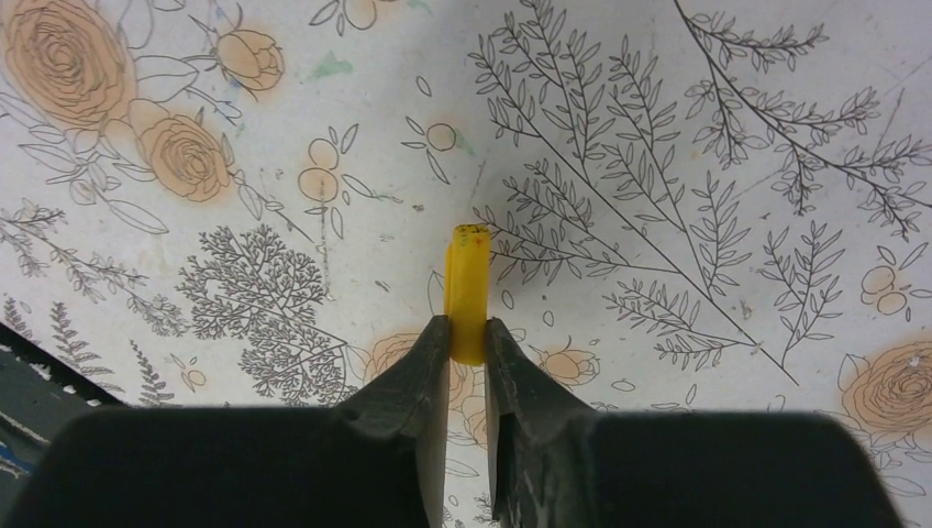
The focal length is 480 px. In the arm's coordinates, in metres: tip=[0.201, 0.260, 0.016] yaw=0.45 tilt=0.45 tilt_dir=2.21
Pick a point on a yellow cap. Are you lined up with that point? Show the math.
Yellow cap: pixel (470, 244)
Going straight down, the gripper lands at: (467, 325)
Offset right in the picture ≈ 0.002 m
Offset up in the picture ≈ 0.029 m
Picture right, in the arm's axes = (cos(yaw), sin(yaw)) = (cos(0.45), sin(0.45)) = (0.900, 0.435)
Picture up, in the arm's axes = (-sin(yaw), cos(yaw)) = (-0.435, 0.900)
Move = offset right × picture right + offset up × picture up = 0.002 × (0.900, 0.435) + 0.029 × (-0.435, 0.900) = (-0.011, 0.027) m
Target = tip + move = (0.201, 0.260) + (-0.011, 0.027) = (0.190, 0.287) m
Distance to move = √((-0.011)² + 0.027²) = 0.029 m
Lined up (within 0.02 m)? 0.029 ≥ 0.02, so no
